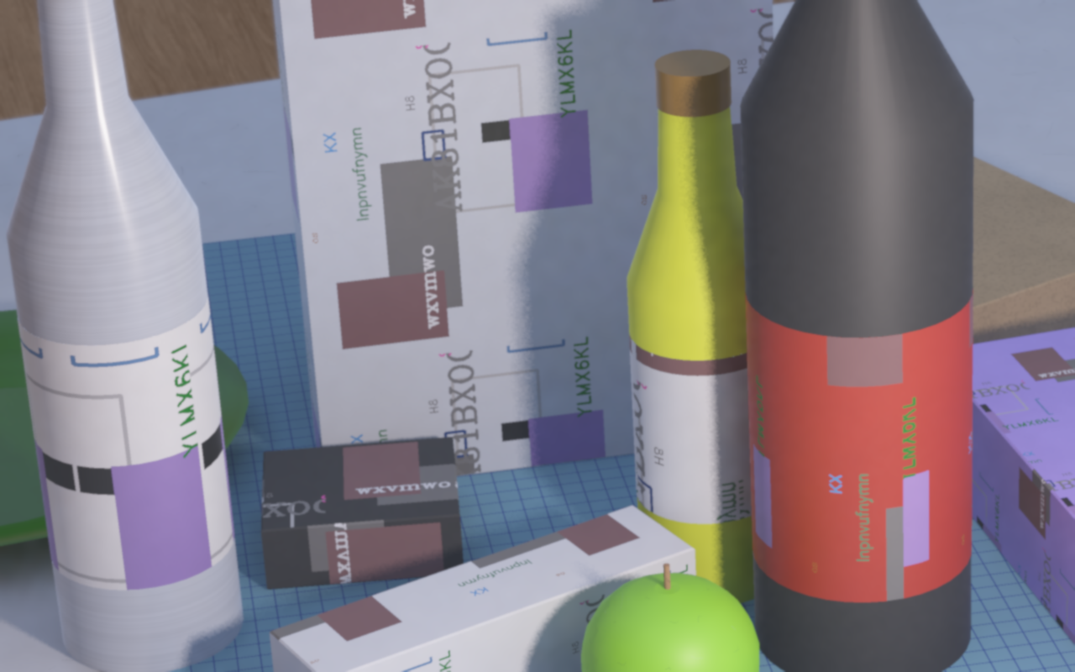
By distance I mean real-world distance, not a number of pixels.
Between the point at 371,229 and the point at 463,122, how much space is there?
0.206 feet

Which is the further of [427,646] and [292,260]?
[292,260]

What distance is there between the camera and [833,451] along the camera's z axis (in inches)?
47.12

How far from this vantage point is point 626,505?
1.39 meters

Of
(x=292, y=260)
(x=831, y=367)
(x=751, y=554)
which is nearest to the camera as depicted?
(x=831, y=367)

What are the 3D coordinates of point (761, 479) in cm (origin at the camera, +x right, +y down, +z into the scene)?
(8.8, 5.6, 123.1)

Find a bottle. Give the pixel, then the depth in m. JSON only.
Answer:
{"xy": [694, 328], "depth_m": 1.249}

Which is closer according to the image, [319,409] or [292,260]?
[319,409]

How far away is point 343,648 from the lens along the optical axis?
3.982 ft

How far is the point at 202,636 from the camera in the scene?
128.4 cm

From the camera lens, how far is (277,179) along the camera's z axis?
175.5 centimetres

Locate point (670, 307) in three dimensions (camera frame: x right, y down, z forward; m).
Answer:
(0.053, -0.012, 1.248)

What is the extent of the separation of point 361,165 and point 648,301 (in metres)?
0.17

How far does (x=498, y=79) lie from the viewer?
1.34 metres

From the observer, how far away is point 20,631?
131.9 cm

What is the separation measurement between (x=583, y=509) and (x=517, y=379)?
0.07m

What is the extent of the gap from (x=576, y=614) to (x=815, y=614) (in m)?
0.10

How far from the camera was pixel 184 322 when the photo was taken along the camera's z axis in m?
1.23
